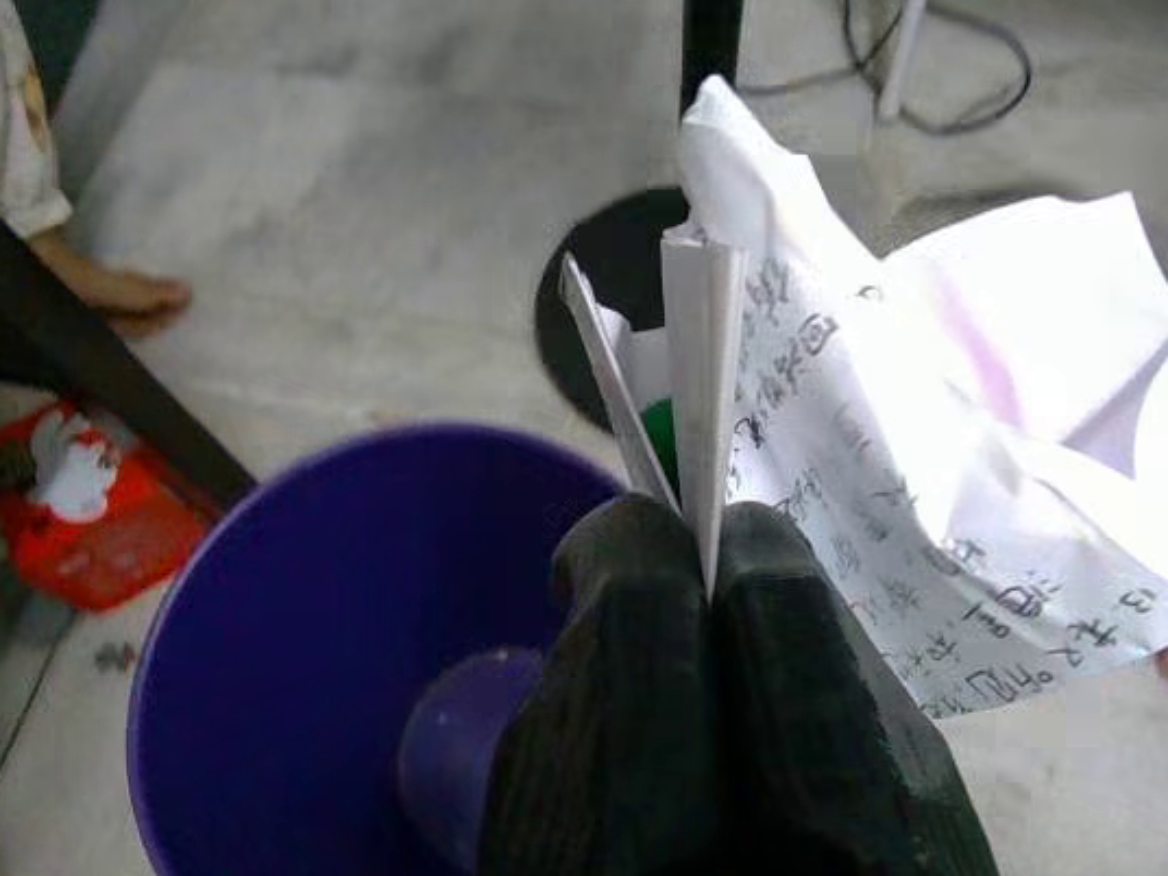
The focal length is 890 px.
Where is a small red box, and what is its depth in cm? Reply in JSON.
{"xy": [96, 530], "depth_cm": 67.1}
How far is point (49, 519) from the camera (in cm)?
66.3
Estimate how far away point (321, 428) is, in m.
0.812
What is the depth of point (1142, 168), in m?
0.876
